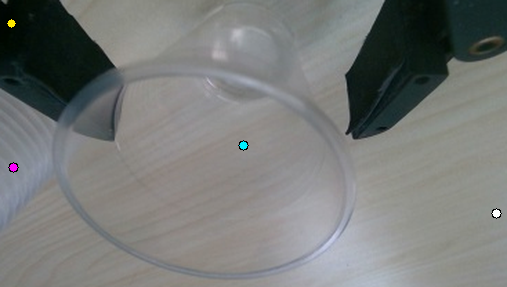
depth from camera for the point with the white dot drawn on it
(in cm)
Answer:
19.5
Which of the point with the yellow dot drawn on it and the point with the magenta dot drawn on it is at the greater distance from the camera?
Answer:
point with the magenta dot drawn on it
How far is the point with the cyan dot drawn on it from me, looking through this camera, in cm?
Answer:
17.8
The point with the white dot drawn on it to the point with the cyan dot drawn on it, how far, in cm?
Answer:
17.7
